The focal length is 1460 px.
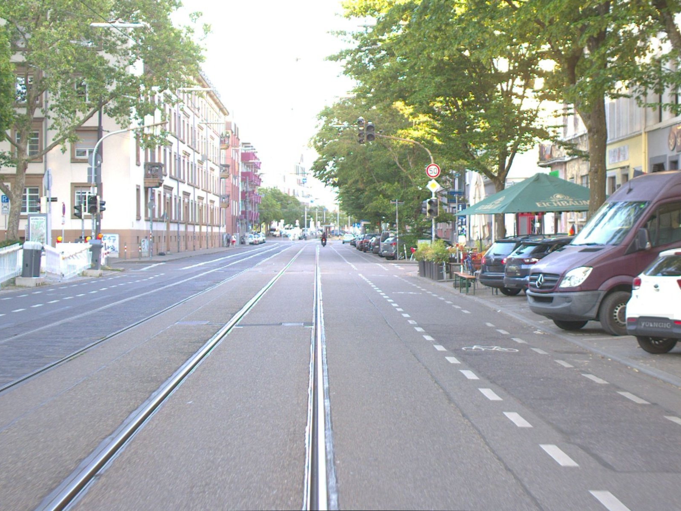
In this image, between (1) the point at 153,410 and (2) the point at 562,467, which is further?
(1) the point at 153,410

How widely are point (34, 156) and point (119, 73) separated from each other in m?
7.30

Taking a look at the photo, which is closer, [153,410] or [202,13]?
[153,410]

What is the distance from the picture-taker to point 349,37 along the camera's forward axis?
159 ft

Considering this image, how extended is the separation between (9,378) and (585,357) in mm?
7982

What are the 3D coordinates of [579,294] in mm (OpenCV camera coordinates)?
(3718, 603, 22695)

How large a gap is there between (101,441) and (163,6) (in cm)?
6946

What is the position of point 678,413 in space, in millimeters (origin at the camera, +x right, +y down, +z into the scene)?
(3054, 1420, 13185)

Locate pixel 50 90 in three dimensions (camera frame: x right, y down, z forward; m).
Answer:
(-15.53, -8.76, 78.11)

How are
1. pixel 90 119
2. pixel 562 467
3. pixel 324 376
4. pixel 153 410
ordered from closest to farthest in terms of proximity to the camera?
pixel 562 467 → pixel 153 410 → pixel 324 376 → pixel 90 119

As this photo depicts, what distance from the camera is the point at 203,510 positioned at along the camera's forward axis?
26.9ft

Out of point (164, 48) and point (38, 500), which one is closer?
point (38, 500)

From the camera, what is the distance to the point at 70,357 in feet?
59.8

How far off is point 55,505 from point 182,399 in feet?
16.3

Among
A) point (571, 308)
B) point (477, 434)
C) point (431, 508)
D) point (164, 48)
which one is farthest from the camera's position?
point (164, 48)

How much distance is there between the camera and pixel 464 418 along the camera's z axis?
12.4 metres

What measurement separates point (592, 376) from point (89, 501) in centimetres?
936

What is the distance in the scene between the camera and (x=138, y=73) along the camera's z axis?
251ft

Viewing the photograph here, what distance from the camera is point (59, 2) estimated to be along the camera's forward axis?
6956 cm

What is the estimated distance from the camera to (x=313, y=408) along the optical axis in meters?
12.7

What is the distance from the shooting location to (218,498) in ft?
27.6

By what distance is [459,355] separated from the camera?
19.1 meters

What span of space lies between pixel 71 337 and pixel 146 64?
58.9m
